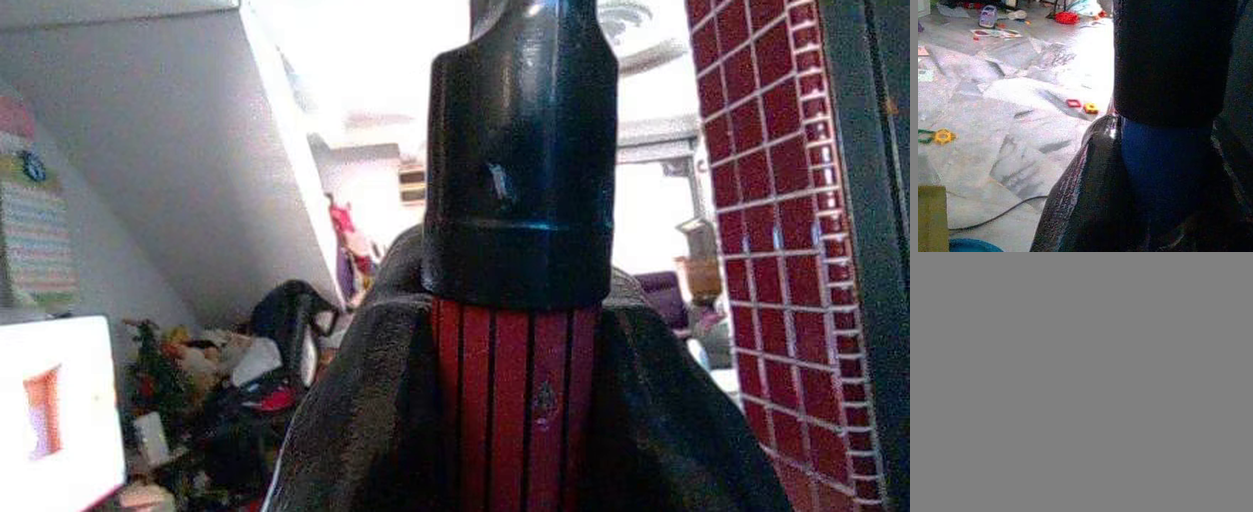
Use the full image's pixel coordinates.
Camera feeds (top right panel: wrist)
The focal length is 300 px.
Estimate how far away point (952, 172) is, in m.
0.958
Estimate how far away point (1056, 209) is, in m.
0.060
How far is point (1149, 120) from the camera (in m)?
0.061
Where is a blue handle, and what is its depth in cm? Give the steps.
Position in the image: (1168, 167)
Endpoints: (1129, 176), (1202, 180)
Size in pixels = √((1202 − 1129)² + (180 − 176)²) = 73 px
True size ≈ 1.6 cm
Distance = focal length × true size ÷ size in pixels = 300 × 1.6 ÷ 73 = 6.6 cm
